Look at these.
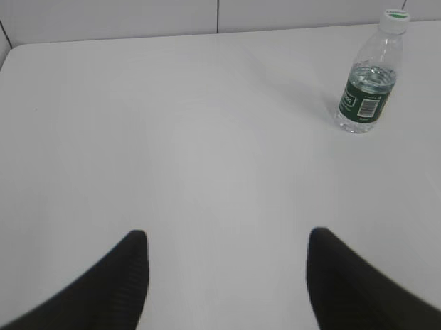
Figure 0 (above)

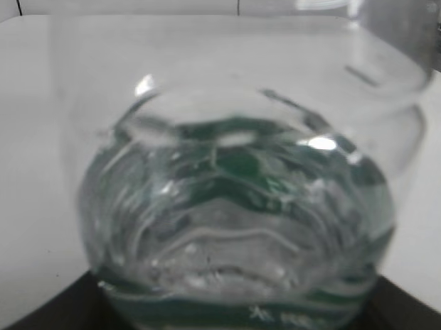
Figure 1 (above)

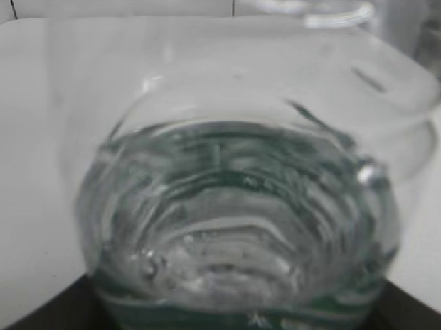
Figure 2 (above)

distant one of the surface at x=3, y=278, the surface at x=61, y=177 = surface at x=61, y=177
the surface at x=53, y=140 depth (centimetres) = 26.9
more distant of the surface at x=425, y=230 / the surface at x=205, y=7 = surface at x=205, y=7
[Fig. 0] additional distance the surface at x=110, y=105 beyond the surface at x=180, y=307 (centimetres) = 19.5
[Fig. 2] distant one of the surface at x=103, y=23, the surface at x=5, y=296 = surface at x=103, y=23
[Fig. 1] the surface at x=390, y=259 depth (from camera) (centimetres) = 17.2
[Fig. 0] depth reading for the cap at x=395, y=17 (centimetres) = 43.2
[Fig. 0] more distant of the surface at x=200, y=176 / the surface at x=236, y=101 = surface at x=236, y=101
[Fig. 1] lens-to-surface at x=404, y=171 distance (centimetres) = 24.5
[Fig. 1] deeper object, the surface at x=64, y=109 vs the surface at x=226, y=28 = surface at x=226, y=28
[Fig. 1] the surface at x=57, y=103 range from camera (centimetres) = 31.8
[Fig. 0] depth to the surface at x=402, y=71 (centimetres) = 62.6
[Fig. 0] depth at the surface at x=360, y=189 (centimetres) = 44.8
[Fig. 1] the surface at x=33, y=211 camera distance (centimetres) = 19.8
